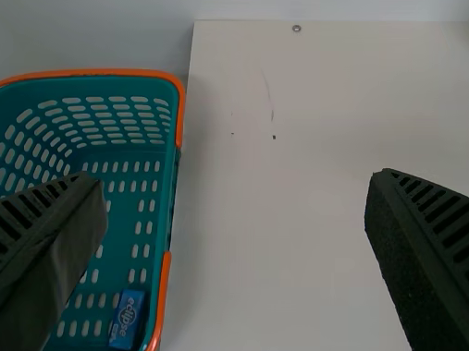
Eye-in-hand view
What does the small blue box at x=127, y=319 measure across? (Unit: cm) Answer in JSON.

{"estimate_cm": 3.9}

